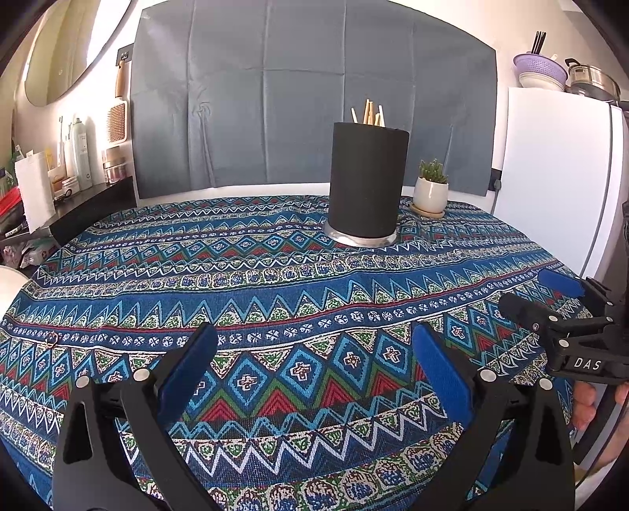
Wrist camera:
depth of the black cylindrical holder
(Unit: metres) 0.277 m
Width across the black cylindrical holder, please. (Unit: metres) 0.099 m
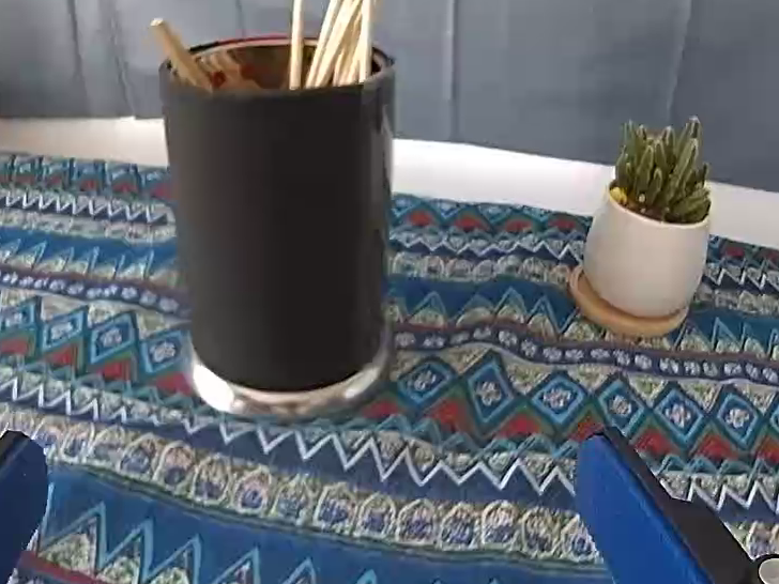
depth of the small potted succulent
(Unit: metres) 0.344 m
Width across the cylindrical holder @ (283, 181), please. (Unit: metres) 0.096 m
